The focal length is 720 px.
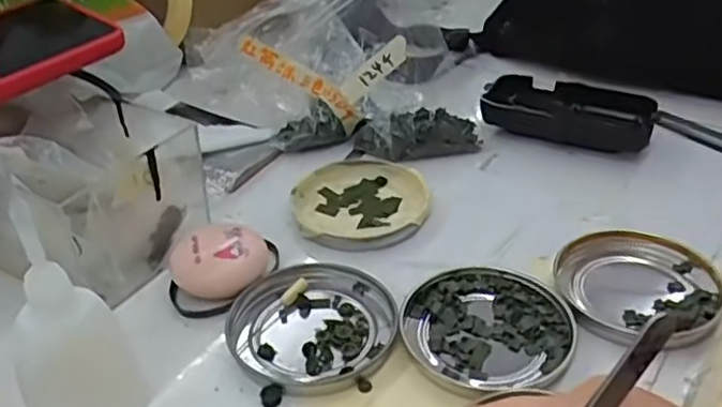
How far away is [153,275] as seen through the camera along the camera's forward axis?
382mm

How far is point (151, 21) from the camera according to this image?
20.62 inches

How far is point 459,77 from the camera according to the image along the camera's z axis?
1.968ft

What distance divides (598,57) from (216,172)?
0.341 metres

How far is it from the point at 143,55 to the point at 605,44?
1.197ft

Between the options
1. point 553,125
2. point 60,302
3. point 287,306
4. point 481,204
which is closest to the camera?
point 60,302

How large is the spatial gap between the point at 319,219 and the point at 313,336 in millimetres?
96

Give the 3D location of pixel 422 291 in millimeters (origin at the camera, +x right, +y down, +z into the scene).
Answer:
(31, 44, 360)

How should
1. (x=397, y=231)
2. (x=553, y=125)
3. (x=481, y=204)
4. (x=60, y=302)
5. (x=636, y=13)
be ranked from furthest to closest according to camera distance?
1. (x=636, y=13)
2. (x=553, y=125)
3. (x=481, y=204)
4. (x=397, y=231)
5. (x=60, y=302)

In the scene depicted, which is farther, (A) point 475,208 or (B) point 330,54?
(B) point 330,54

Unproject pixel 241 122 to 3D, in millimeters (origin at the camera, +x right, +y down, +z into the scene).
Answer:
(-84, -57, 507)

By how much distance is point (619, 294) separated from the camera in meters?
0.422

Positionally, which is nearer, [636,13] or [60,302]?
[60,302]

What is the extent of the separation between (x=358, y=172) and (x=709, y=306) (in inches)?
8.31

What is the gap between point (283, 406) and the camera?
0.309 metres

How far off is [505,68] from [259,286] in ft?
1.058

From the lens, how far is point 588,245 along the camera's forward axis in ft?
1.260

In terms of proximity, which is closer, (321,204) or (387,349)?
(387,349)

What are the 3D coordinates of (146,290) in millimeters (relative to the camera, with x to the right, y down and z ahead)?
(-114, 46, 380)

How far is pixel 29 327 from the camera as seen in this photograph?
0.265m

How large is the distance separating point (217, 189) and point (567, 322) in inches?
8.74

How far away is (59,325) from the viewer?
0.881ft

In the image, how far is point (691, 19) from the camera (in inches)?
20.83
